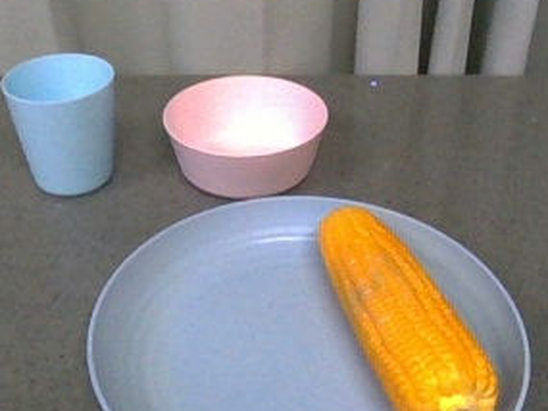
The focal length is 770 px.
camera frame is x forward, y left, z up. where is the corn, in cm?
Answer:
(34.5, -8.5, -8.1)
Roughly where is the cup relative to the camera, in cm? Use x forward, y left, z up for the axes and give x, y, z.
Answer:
(53.1, 12.0, 2.3)
